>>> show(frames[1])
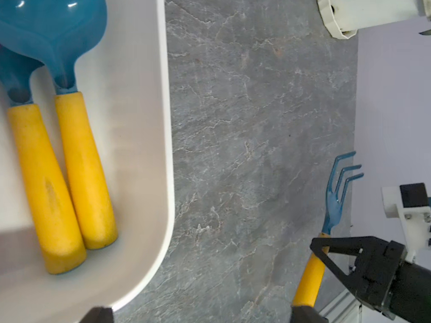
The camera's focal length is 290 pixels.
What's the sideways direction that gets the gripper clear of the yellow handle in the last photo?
right
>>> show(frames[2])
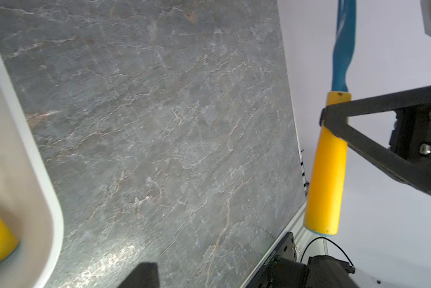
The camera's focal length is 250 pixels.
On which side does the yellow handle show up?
right
